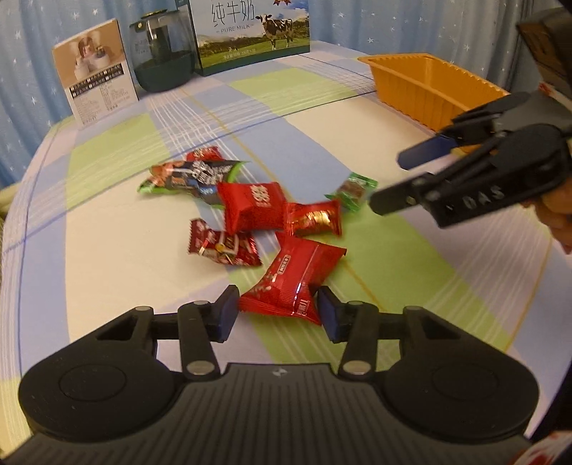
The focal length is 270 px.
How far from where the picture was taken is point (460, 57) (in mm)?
759

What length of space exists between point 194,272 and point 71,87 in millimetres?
447

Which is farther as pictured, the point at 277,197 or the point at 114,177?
the point at 114,177

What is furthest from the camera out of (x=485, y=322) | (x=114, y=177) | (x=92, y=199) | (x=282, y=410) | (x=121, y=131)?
(x=121, y=131)

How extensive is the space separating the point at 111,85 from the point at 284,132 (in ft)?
1.185

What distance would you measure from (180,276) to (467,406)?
7.45 inches

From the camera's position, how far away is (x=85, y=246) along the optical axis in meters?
0.208

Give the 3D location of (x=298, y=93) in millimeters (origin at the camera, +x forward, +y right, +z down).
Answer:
(376, 29, -205)

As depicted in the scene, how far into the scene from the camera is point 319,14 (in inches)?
24.88

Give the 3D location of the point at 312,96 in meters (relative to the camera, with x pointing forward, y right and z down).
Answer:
(0.365, 0.049, -0.194)

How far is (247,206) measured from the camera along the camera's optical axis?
0.186 meters

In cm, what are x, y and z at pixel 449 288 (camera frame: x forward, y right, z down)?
(16.7, 12.6, 4.6)

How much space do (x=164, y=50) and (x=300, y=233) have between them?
47.0 centimetres

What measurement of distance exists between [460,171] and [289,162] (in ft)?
0.572

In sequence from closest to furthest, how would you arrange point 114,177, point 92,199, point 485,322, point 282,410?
point 282,410 < point 485,322 < point 92,199 < point 114,177

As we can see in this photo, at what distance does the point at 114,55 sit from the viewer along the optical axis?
0.341 metres

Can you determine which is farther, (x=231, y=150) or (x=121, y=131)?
(x=121, y=131)

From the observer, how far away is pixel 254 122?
321 millimetres

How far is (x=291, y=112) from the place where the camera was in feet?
1.096

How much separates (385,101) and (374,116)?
5.6 centimetres

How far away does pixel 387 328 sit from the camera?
89 millimetres

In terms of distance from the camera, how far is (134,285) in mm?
183

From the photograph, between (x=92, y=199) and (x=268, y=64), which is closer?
(x=92, y=199)
